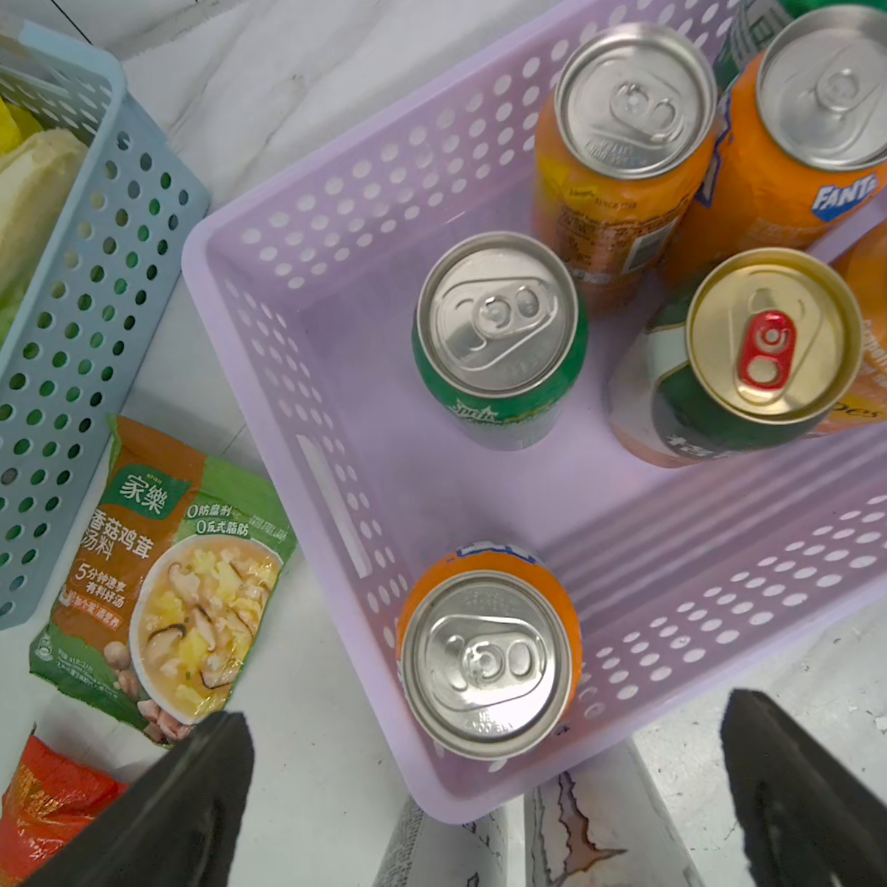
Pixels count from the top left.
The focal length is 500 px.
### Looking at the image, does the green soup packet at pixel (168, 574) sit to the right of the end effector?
no

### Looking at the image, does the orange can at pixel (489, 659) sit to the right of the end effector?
yes

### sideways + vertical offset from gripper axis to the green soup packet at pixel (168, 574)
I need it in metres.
0.163 metres to the left; 0.099 metres down

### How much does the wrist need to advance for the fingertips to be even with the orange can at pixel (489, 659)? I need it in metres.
0.050 metres

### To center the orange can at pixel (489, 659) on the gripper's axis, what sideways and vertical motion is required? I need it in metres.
0.010 metres to the right; 0.040 metres down

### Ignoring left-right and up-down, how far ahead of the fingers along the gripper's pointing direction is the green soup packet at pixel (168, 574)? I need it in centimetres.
15.6 centimetres

